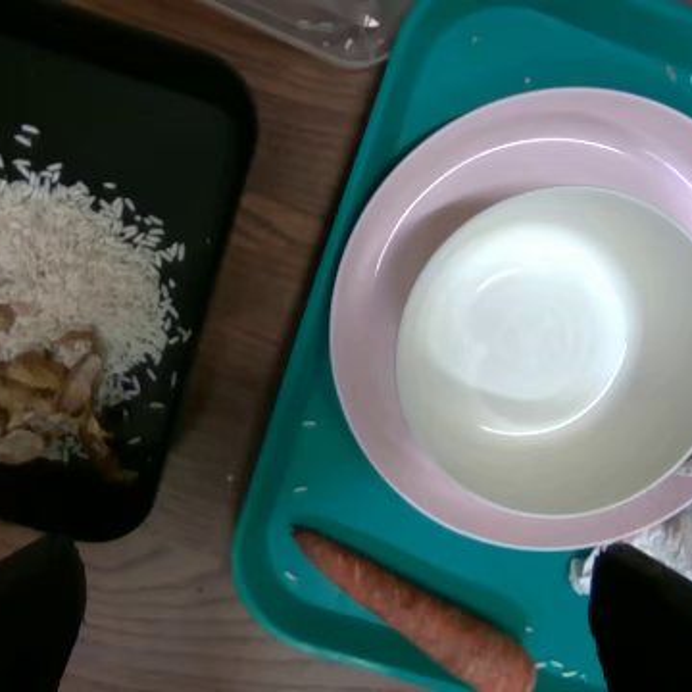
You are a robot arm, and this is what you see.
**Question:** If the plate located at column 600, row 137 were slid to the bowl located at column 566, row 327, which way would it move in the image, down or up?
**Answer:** Down

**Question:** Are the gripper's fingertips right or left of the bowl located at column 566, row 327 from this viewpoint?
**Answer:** Left

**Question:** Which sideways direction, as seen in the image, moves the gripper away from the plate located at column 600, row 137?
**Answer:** Left

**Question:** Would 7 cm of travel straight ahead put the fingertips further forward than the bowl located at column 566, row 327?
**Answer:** Nope

